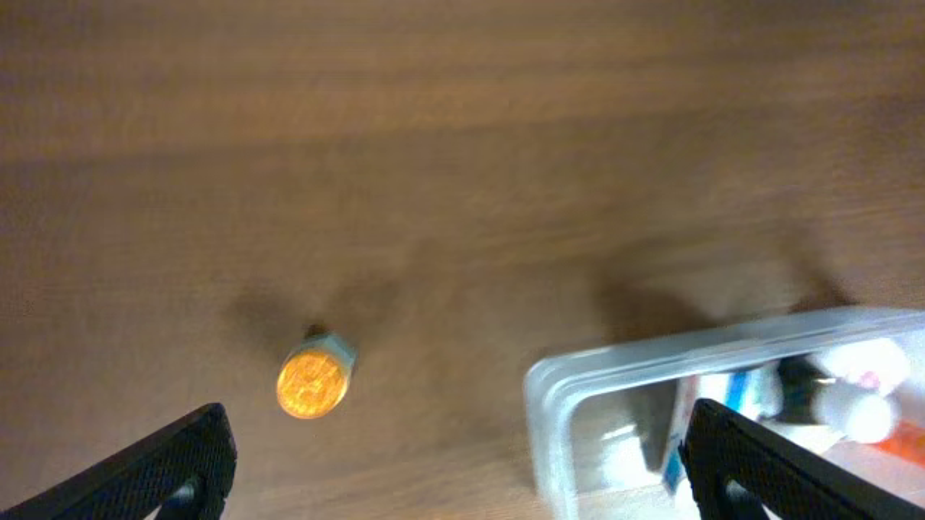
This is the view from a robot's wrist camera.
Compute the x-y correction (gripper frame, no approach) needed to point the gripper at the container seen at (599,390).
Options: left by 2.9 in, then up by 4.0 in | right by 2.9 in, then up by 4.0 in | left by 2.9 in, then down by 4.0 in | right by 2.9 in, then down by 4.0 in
right by 2.9 in, then down by 4.0 in
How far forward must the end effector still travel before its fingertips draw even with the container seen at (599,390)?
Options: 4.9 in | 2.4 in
4.9 in
